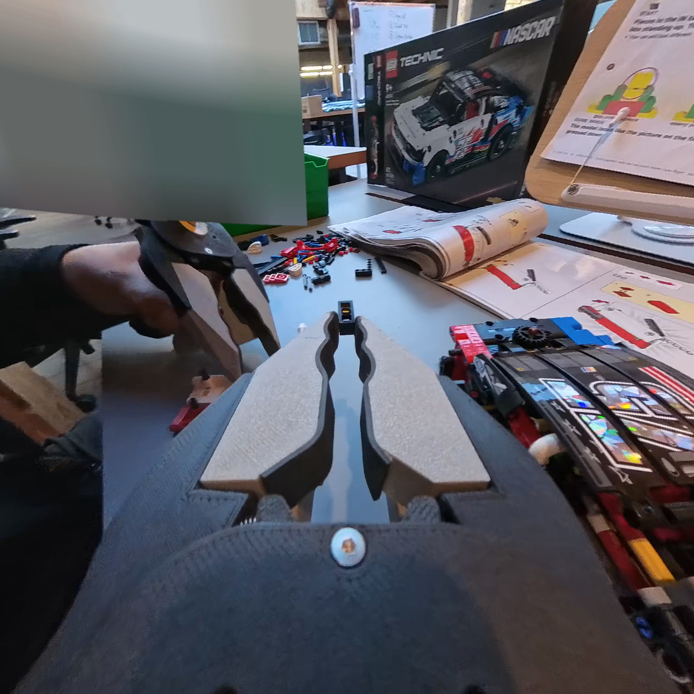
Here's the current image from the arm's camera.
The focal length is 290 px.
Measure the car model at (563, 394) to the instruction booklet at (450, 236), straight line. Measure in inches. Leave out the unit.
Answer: 10.2
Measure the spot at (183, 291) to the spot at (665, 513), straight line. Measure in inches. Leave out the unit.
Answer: 10.5
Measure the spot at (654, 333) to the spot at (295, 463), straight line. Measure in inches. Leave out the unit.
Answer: 13.6
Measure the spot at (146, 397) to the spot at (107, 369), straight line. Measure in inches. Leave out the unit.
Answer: 2.9
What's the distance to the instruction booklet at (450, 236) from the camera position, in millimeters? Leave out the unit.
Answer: 343
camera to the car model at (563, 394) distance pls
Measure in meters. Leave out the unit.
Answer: 0.135
